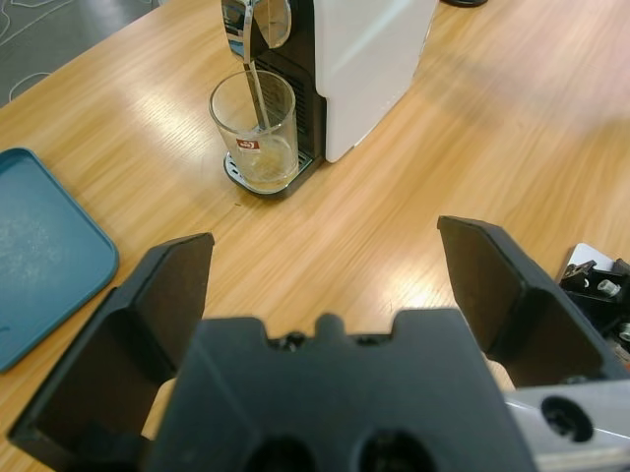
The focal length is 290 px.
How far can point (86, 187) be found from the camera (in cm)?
33.7

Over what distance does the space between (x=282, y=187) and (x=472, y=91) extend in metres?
0.312

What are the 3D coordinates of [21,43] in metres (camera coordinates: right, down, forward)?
(-1.739, -1.224, 1.571)

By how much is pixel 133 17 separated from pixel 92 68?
1.817 meters

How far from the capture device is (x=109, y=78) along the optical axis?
1.328 ft

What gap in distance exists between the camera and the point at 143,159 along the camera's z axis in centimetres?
35.3

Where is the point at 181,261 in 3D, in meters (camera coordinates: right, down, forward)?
(-0.047, 0.002, 0.097)

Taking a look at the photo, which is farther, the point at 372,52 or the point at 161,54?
the point at 161,54

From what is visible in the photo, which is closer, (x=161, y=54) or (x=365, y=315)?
(x=365, y=315)

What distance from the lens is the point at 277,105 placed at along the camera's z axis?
29.0 cm

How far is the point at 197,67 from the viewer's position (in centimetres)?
41.5

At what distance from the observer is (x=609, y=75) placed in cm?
43.2

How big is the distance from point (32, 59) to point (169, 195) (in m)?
2.090

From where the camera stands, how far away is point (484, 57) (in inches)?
17.15

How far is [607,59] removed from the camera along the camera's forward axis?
44.7 centimetres

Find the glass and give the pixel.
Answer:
(254,129)

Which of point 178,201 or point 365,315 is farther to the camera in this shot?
point 178,201

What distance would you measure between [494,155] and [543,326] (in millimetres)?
365
